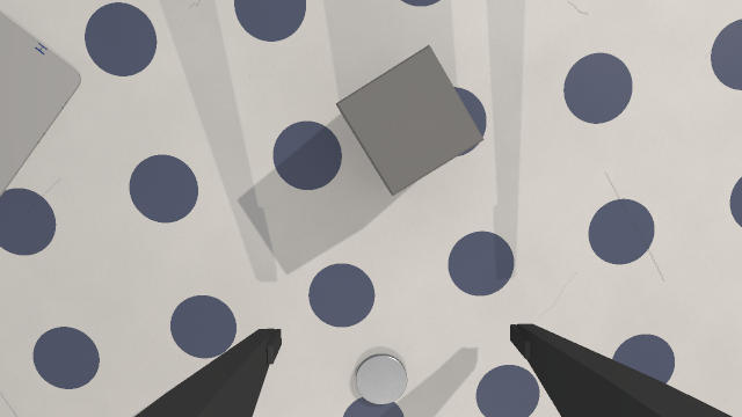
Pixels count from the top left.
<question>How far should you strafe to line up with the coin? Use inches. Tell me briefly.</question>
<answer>Estimate: 0.2 in to the left.</answer>
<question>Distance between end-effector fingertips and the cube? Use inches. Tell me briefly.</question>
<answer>Looks like 2.7 in.</answer>
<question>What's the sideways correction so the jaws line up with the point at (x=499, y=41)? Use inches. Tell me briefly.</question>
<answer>1.3 in to the right or so.</answer>
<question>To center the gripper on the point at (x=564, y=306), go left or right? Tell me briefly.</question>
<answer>Right, that's it.</answer>
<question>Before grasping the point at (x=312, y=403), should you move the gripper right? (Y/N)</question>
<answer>N</answer>
